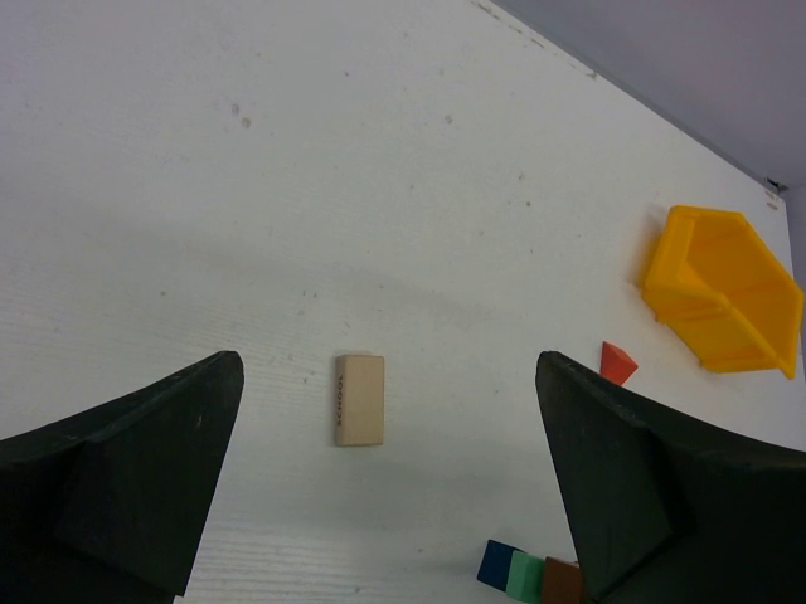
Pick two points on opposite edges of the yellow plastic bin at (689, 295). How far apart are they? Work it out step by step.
Real span ≈ 17.5 cm
Opposite edges: (714, 371), (732, 211)
Span in pixels = √((732 − 714)² + (371 − 211)²) = 161 px
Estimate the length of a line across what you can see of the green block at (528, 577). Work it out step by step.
Real span ≈ 2.3 cm
Opposite edges: (509, 574), (542, 580)
Span in pixels = √((542 − 509)² + (580 − 574)²) = 34 px
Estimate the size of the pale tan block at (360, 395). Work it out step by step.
Real span ≈ 5.8 cm
Opposite edges: (360, 355), (360, 444)
Span in pixels = 444 − 355 = 89 px
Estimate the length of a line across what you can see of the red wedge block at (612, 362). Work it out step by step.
Real span ≈ 3.4 cm
Opposite edges: (602, 353), (628, 377)
Span in pixels = √((628 − 602)² + (377 − 353)²) = 35 px
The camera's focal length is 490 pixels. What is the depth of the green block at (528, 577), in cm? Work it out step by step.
Depth = focal length × real span ÷ span in pixels = 490 × 2.3 ÷ 34 = 33.1 cm
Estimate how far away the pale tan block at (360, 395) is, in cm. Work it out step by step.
Depth = focal length × real span ÷ span in pixels = 490 × 5.8 ÷ 89 = 31.9 cm
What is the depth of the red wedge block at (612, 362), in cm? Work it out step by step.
Depth = focal length × real span ÷ span in pixels = 490 × 3.4 ÷ 35 = 47.6 cm
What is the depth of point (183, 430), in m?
0.11
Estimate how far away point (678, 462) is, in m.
0.07
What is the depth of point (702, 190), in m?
0.64
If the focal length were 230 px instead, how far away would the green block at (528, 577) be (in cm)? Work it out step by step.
Depth = focal length × real span ÷ span in pixels = 230 × 2.3 ÷ 34 = 15.6 cm
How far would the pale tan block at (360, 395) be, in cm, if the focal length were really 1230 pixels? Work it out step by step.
Depth = focal length × real span ÷ span in pixels = 1230 × 5.8 ÷ 89 = 80.2 cm
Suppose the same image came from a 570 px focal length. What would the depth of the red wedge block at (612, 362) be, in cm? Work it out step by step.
Depth = focal length × real span ÷ span in pixels = 570 × 3.4 ÷ 35 = 55.4 cm
